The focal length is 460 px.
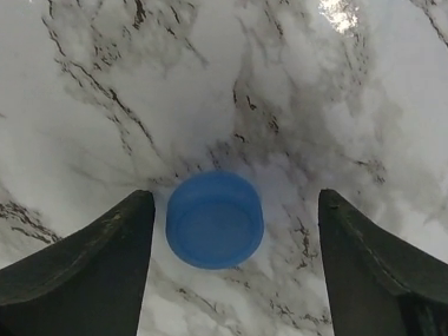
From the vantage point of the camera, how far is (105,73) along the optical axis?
0.14 meters

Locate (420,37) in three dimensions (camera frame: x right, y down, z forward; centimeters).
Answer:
(5.9, -4.0, 13.4)

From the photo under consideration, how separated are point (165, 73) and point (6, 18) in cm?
4.5

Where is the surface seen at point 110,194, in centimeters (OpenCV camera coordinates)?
(-3.7, 0.8, 15.6)

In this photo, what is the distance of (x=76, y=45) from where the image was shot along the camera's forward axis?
0.13 metres

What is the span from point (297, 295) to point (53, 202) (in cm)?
9.7

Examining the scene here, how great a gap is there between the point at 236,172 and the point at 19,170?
0.227 feet

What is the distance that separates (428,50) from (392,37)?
1.3 cm

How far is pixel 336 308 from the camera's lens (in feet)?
0.39

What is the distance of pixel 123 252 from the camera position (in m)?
0.12

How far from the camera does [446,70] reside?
5.50 inches

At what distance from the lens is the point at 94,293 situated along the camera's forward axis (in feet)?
0.32

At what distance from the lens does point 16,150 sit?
14.7 cm

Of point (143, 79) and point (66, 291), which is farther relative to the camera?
point (143, 79)

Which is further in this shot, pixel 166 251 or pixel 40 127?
pixel 166 251

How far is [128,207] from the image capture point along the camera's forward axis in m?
0.13

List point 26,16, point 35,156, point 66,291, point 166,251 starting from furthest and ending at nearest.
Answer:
point 166,251 > point 35,156 > point 26,16 > point 66,291

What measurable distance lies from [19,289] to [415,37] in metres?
0.12

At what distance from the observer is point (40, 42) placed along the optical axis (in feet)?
0.43

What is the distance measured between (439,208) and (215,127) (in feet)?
0.29

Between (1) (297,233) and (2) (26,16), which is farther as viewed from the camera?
(1) (297,233)

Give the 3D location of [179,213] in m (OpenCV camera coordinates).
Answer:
(-0.013, 0.014, 0.143)

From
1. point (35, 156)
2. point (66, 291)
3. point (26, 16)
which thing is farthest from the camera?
point (35, 156)
